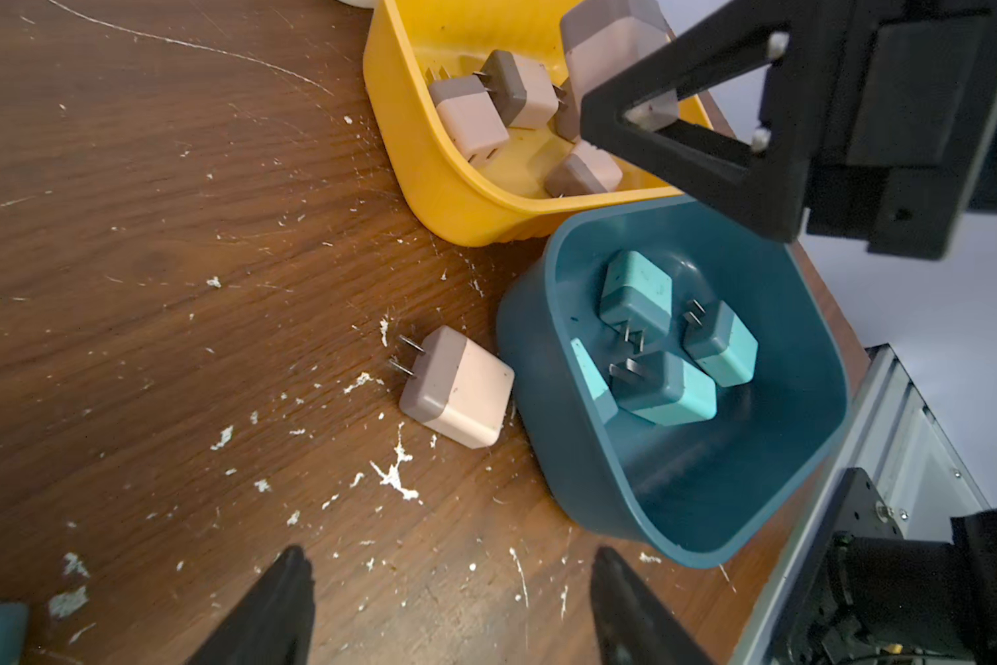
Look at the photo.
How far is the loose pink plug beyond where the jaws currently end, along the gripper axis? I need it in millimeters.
Roughly 107 mm

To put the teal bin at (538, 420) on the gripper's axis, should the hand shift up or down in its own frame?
Down

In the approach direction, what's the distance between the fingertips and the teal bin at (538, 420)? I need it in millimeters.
Roughly 113 mm

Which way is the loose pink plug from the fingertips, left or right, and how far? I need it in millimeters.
7 mm to the right

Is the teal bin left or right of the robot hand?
Right

